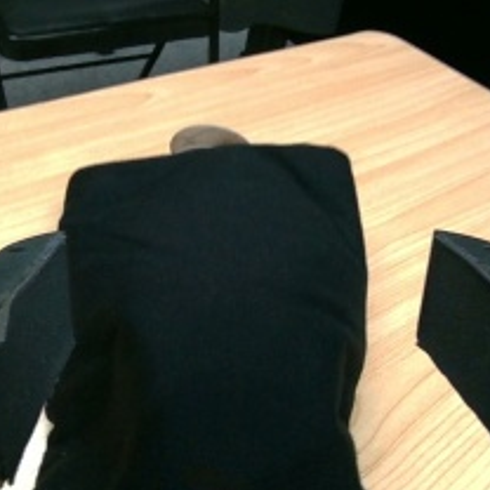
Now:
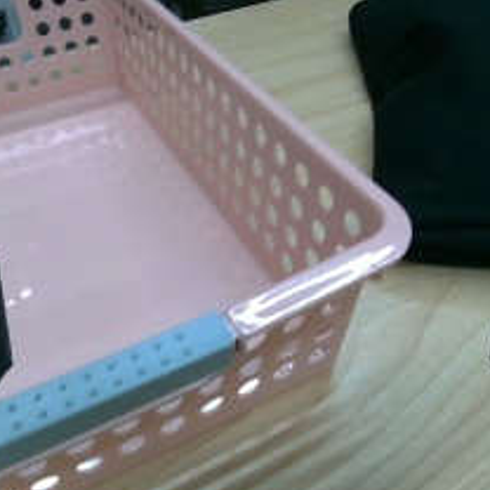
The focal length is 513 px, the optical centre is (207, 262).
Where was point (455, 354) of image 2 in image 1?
out of view
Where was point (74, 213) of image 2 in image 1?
out of view
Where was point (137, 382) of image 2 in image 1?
out of view
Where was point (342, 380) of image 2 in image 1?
out of view
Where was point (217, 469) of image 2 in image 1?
out of view
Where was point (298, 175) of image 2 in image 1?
out of view
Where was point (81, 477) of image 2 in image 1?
out of view
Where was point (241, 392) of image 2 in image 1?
out of view
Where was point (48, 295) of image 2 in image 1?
out of view
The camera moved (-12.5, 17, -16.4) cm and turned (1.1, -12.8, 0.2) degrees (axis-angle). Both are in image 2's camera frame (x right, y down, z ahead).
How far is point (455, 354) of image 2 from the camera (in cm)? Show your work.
Match in image 1: out of view, so can't triangulate
Estimated depth: about 21.4 cm
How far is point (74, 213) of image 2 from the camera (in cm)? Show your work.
Match in image 1: out of view, so can't triangulate
Estimated depth: about 28.3 cm
